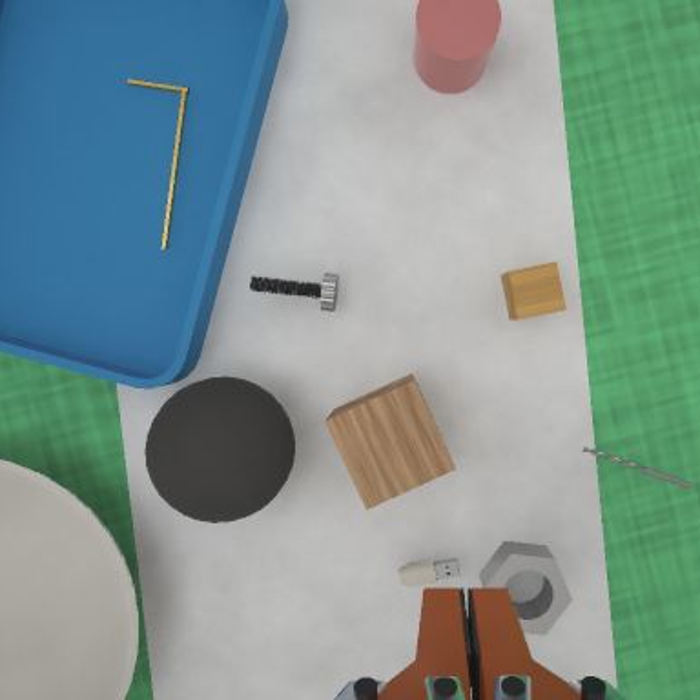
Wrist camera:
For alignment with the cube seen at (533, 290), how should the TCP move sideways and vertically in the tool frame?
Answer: Right by 4.4 centimeters / up by 4.5 centimeters.
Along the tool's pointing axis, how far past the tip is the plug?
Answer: Approximately 15.4 centimeters.
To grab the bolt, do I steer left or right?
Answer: Left.
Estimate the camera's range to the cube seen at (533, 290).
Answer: Approximately 31.7 centimeters.
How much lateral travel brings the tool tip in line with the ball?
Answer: Left by 9.3 centimeters.
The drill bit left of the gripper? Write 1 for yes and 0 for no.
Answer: 0
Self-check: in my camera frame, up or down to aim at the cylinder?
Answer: Up.
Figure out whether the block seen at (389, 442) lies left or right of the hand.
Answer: Left.
